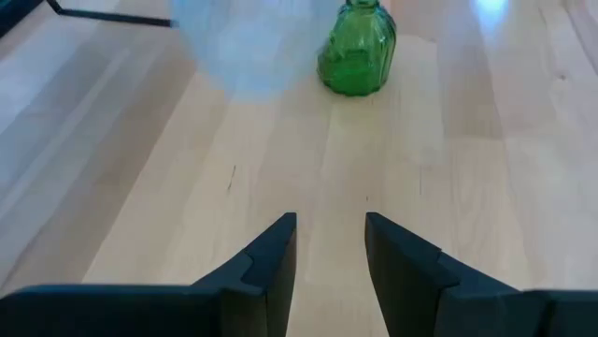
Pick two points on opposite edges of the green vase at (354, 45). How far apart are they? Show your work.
Real size ≈ 5.3 cm
Edges: (329, 40), (392, 55)
Apparent size = √((392 − 329)² + (55 − 40)²) = 65 px
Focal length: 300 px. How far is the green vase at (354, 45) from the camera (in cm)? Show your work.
Distance from the camera = focal length × real size ÷ apparent size = 300 × 5.3 ÷ 65 = 24.5 cm
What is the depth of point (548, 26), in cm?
31.8
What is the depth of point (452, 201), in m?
0.214
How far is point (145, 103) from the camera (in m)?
0.273
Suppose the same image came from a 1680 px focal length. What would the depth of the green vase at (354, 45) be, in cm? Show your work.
Distance from the camera = focal length × real size ÷ apparent size = 1680 × 5.3 ÷ 65 = 137.0 cm
